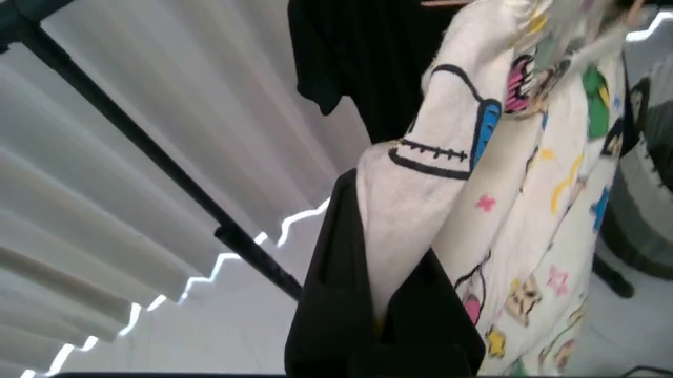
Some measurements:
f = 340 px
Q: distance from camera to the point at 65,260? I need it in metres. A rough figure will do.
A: Its depth is about 1.26 m.
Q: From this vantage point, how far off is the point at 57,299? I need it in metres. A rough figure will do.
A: 1.35 m or so.
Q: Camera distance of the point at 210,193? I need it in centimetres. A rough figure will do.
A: Around 126 cm.
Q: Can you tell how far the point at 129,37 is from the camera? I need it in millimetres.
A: The point at 129,37 sits about 889 mm away.
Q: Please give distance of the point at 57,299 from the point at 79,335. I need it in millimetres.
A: Close to 313 mm.
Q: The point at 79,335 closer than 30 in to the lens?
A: No
